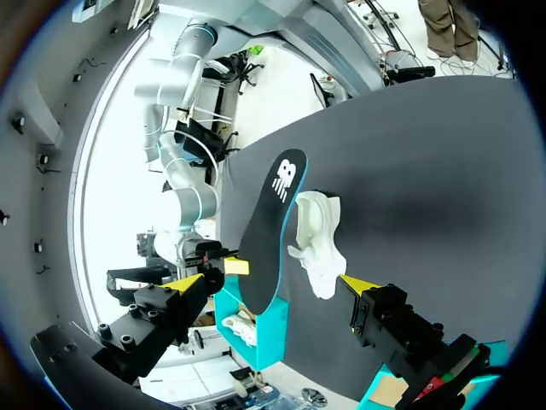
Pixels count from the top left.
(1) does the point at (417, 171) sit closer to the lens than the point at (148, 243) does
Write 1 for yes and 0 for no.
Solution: 1
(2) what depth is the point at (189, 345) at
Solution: The camera is 2.14 m from the point at (189, 345).
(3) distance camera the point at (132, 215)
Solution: Around 2.32 m.
